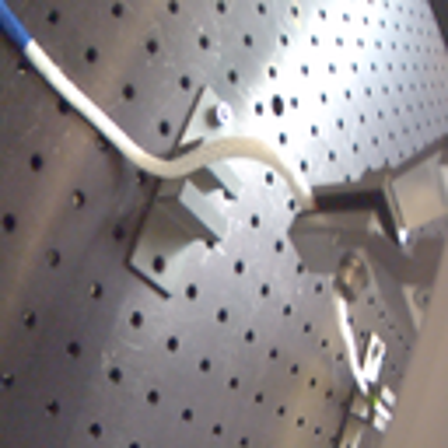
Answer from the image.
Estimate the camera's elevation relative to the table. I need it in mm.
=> about 177 mm
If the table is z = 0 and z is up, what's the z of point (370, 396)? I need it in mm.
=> about 19 mm
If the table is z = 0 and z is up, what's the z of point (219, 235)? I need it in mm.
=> about 29 mm
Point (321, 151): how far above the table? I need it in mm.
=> about 0 mm
